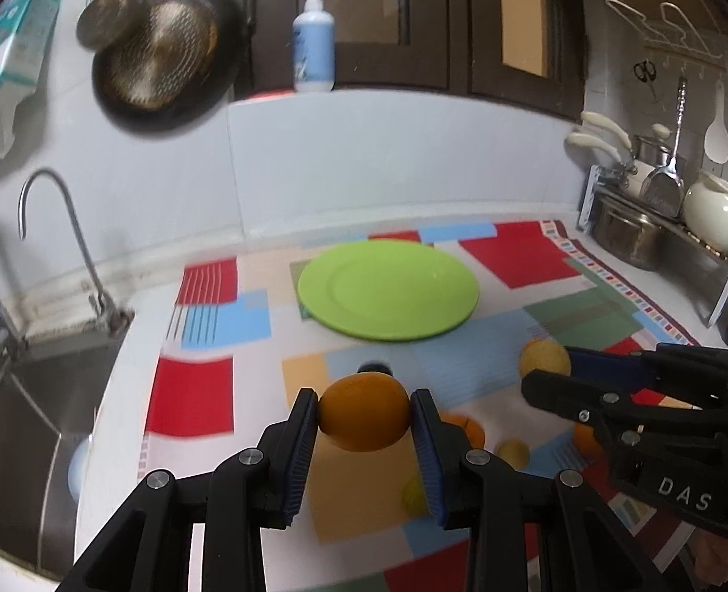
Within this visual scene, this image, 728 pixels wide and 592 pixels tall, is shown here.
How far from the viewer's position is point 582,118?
1.440 ft

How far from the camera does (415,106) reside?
41.8 centimetres

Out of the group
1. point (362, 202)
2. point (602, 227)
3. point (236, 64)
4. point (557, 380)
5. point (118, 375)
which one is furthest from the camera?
point (602, 227)

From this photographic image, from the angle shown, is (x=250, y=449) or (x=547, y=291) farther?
(x=547, y=291)

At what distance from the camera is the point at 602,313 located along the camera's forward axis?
355 mm

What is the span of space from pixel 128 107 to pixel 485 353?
0.518m

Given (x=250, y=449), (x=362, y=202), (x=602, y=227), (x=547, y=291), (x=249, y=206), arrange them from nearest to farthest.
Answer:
(x=250, y=449), (x=547, y=291), (x=249, y=206), (x=362, y=202), (x=602, y=227)

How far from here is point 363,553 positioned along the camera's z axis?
151 millimetres

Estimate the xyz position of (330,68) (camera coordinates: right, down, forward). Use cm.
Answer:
(-4.7, -32.6, 36.9)

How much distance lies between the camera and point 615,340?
0.308m

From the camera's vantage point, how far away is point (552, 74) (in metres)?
0.483

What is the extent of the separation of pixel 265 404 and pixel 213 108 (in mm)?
376

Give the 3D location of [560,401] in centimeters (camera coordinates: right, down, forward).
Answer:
(8.3, 4.3, 11.1)

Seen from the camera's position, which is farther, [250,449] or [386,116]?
[386,116]

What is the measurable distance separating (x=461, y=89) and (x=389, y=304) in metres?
0.428

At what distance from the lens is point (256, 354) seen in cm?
30.5

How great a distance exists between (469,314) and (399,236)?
0.198 meters

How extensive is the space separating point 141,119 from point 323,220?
0.315m

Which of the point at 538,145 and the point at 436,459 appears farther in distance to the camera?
the point at 538,145

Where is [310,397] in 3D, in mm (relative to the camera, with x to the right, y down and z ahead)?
(-19, 35, 106)

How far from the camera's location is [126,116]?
27.8 cm

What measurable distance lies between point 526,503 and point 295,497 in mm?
58

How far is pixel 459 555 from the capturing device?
146 millimetres
